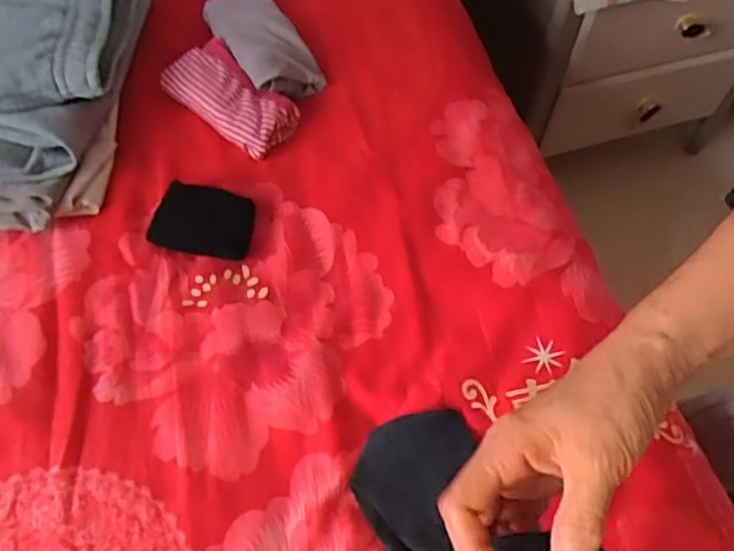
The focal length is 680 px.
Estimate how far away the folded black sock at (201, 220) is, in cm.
59.5
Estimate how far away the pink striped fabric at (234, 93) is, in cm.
65.5
